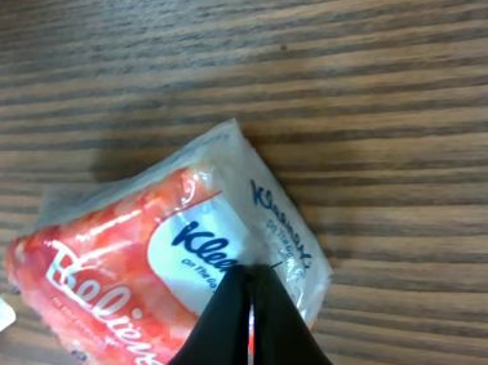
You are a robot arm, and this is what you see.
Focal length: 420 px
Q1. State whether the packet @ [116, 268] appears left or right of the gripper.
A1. left

